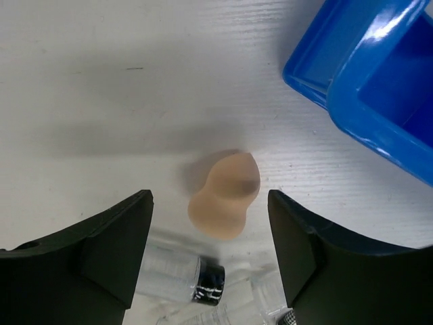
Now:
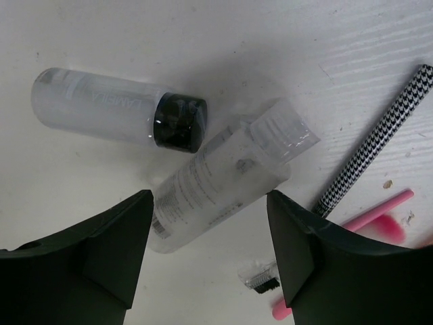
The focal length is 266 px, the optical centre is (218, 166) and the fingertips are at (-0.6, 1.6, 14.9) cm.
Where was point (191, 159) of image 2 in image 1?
[213, 308]
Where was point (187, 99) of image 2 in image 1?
[217, 274]
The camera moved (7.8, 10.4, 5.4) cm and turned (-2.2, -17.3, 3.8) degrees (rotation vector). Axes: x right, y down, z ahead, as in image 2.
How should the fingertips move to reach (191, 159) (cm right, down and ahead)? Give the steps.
Match in image 1: (213, 308)
Lens distortion: small
With the camera's turn undone = (213, 308) rotated by (2.2, 17.3, -3.8) degrees = (304, 299)
Parallax in y = 299 − 159 = 140 px
Pixels from centre = 299 − 166 = 133 px
Depth = (focal length × move down − pixels from centre × move ahead) ÷ parallax = (266 × 10.4 − 133 × 5.4) ÷ 140 = (2766.4 − 718.2) ÷ 140 = 2048.2 ÷ 140 = 14.6 cm
Right of the camera = (x − centre x) × depth ÷ focal length = (191 − 218) × 14.6 ÷ 266 = -1.5 cm
Down from the camera = (y − centre y) × depth ÷ focal length = (159 − 166) × 14.6 ÷ 266 = -0.4 cm
From the fingertips = (right, down, depth) − fingertips = (-1.5, -0.4, 14.6) − (-0.6, 1.6, 14.9) = (-0.9, -2.0, -0.3) cm
Between the fingers? maybe
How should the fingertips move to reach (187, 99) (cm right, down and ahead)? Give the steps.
Match in image 1: (217, 274)
Lens distortion: small
With the camera's turn undone = (217, 274) rotated by (2.2, 17.3, -3.8) degrees = (306, 264)
Parallax in y = 264 − 99 = 165 px
Pixels from centre = 264 − 166 = 98 px
Depth = (focal length × move down − pixels from centre × move ahead) ÷ parallax = (266 × 10.4 − 98 × 5.4) ÷ 165 = (2766.4 − 529.2) ÷ 165 = 2237.2 ÷ 165 = 13.6 cm
Right of the camera = (x − centre x) × depth ÷ focal length = (187 − 218) × 13.6 ÷ 266 = -1.6 cm
Down from the camera = (y − centre y) × depth ÷ focal length = (99 − 166) × 13.6 ÷ 266 = -3.4 cm
From the fingertips = (right, down, depth) − fingertips = (-1.6, -3.4, 13.6) − (-0.6, 1.6, 14.9) = (-1.0, -5.0, -1.3) cm
Between the fingers? no
